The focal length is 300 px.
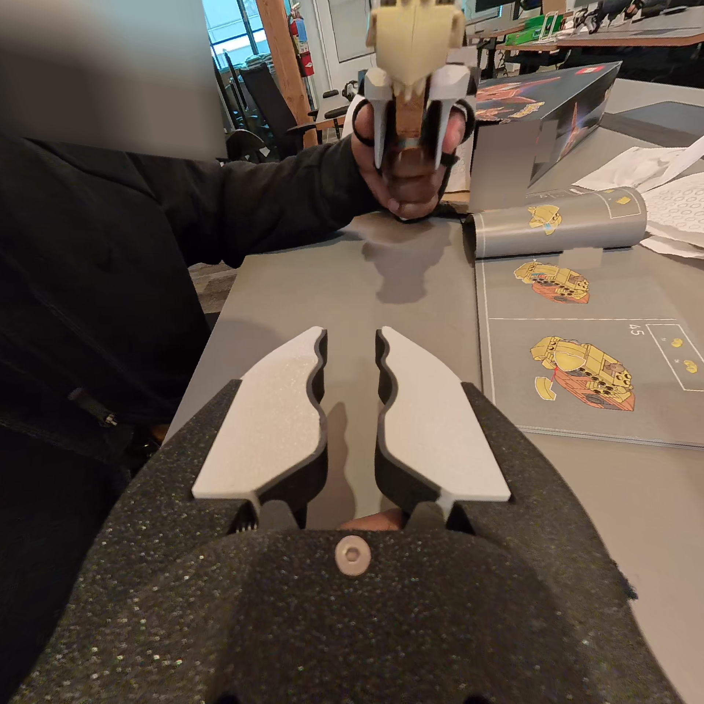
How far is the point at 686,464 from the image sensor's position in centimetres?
14.5

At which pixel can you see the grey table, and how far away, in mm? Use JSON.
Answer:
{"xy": [343, 297], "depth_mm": 300}

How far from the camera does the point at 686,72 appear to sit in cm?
164.4

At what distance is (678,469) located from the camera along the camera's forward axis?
0.472ft

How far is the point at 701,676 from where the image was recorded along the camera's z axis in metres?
0.102

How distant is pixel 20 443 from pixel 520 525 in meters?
0.225

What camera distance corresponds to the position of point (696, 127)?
15.66 inches

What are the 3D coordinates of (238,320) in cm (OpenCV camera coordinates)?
(-12.0, -3.3, 31.1)

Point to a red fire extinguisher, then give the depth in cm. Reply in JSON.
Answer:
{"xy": [303, 42], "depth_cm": 226.0}

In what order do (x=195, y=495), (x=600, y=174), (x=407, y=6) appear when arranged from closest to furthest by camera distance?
(x=195, y=495)
(x=407, y=6)
(x=600, y=174)

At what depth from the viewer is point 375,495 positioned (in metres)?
0.165

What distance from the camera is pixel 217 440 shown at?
0.074 meters

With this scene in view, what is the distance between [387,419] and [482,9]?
21.948 ft

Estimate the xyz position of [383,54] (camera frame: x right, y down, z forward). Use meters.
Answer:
(0.015, -0.136, 0.135)

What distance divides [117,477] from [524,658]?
235mm

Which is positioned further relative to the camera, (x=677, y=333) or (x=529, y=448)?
(x=677, y=333)

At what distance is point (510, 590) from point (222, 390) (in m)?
0.082

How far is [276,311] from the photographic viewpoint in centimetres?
30.8

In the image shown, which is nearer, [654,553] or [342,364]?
[654,553]
